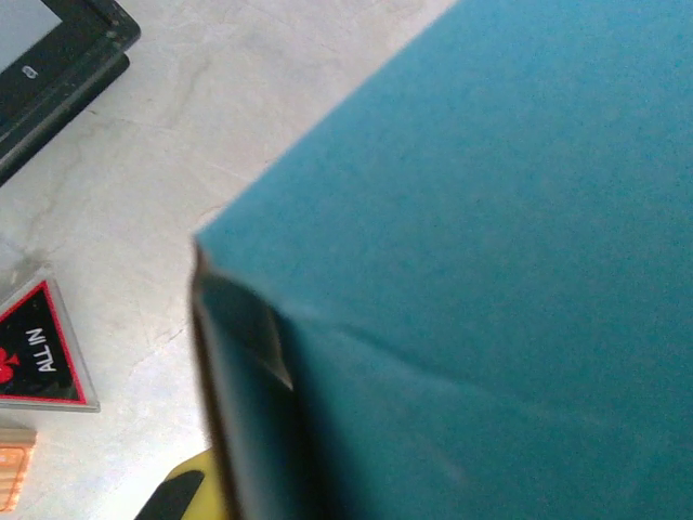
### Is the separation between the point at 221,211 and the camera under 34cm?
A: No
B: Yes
B

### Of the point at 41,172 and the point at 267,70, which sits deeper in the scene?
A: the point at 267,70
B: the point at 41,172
A

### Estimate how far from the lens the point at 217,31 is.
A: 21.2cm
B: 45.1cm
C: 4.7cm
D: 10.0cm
A

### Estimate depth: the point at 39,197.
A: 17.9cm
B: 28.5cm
A

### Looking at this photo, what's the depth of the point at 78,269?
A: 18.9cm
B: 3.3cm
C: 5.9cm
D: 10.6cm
A

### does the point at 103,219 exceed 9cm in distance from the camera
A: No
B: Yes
B

